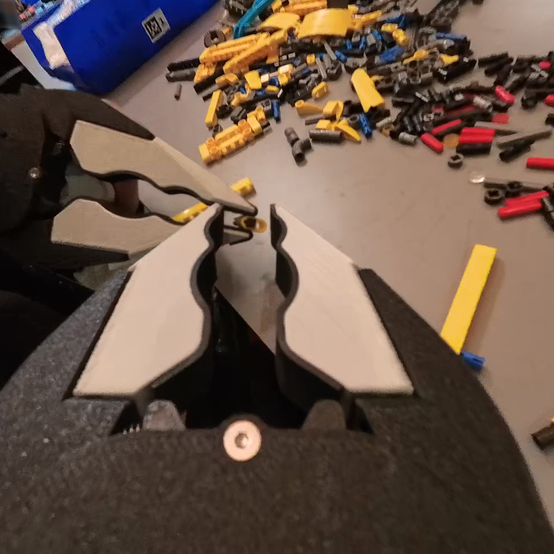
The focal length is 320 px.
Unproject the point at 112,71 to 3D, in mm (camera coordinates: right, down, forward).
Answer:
(-247, -307, 421)

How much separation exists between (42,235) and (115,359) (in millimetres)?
125

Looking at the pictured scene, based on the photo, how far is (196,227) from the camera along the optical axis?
0.111m

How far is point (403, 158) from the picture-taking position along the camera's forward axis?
0.197 meters

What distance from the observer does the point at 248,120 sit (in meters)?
0.260

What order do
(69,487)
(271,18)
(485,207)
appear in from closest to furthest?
(69,487) → (485,207) → (271,18)

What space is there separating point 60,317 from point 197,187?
17.7 cm

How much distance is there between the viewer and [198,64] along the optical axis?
367 mm

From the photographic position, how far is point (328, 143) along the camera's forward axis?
8.88 inches

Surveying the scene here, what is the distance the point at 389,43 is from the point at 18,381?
321 mm

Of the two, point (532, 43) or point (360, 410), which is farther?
point (532, 43)

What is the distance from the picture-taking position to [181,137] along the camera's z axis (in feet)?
0.986

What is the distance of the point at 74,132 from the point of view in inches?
5.76

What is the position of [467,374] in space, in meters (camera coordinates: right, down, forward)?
(0.039, 0.019, 0.073)

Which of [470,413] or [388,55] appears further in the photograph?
[388,55]

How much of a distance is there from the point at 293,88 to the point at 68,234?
21.8cm

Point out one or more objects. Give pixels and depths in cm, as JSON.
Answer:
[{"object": "grey tabletop", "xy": [385, 229], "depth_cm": 17.8}, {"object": "flat yellow bar", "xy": [468, 299], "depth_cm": 14.2}, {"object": "blue bin", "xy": [126, 23], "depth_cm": 39.8}]

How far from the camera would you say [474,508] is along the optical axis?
0.052 metres
